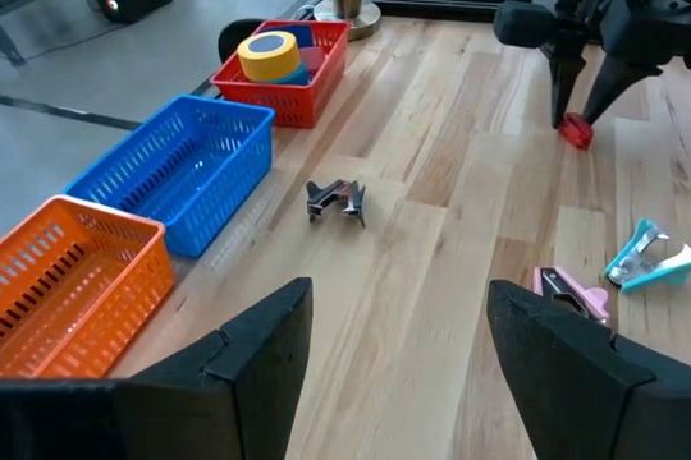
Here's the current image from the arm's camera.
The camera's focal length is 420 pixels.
If the teal staple remover at x=631, y=272 and the yellow tape roll were both pushed rightward across the camera's view, which of the teal staple remover at x=631, y=272 or the yellow tape roll would be in the lead?
Answer: The teal staple remover
Shifting the gripper to the camera's left: is that moving closer to the teal staple remover at x=631, y=272?
Answer: No
Assuming the lens faces north, is the yellow tape roll west or east of the pink staple remover at x=557, y=286?
Answer: West
If the photo is rotated 90 degrees clockwise, which ends up farther left: the yellow tape roll or the pink staple remover at x=557, y=286?
Answer: The pink staple remover
To drag the pink staple remover at x=557, y=286 toward the middle of the image, which side of it do you hold, right or left?
Answer: Left
